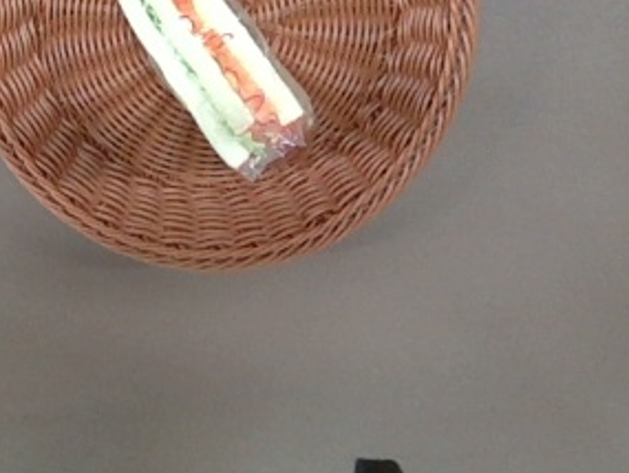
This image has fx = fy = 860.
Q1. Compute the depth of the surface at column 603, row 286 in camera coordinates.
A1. The distance between the lens and the surface at column 603, row 286 is 621mm.

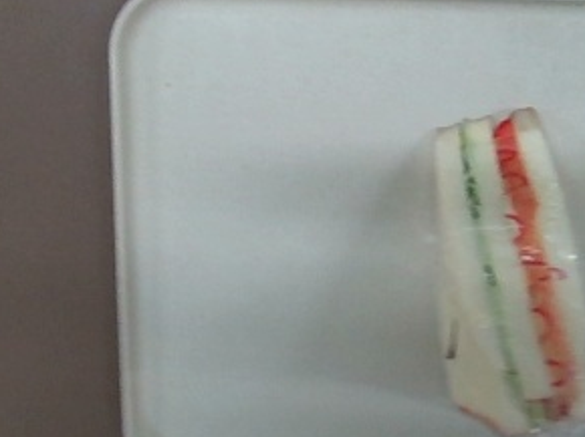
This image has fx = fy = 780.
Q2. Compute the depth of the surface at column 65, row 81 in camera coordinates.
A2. The distance between the lens and the surface at column 65, row 81 is 388mm.

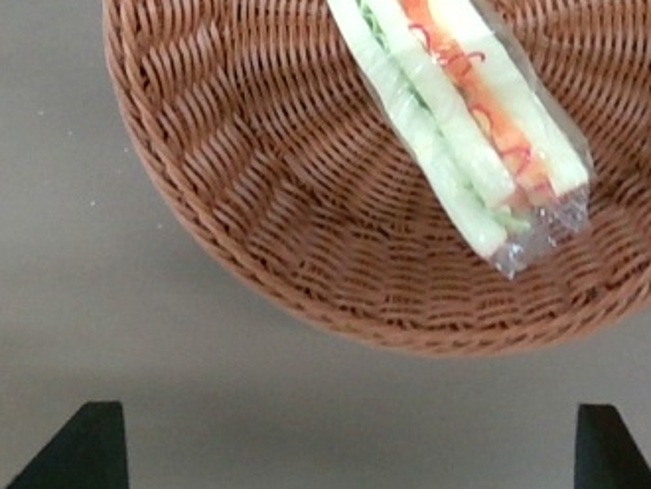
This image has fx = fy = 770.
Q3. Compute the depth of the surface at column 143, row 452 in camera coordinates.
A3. The distance between the lens and the surface at column 143, row 452 is 478mm.

